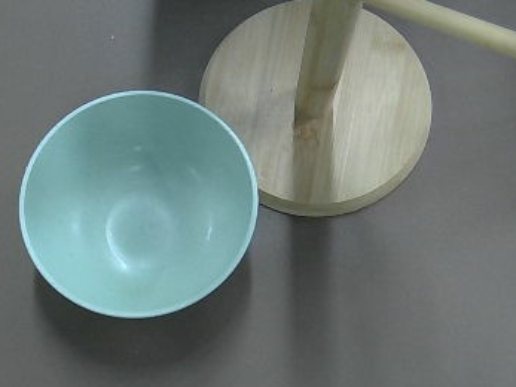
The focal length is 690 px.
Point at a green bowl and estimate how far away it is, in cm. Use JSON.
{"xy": [140, 188], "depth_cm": 43.7}
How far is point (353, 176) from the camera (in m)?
0.435
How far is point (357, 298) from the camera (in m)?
0.427
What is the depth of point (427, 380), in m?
0.412
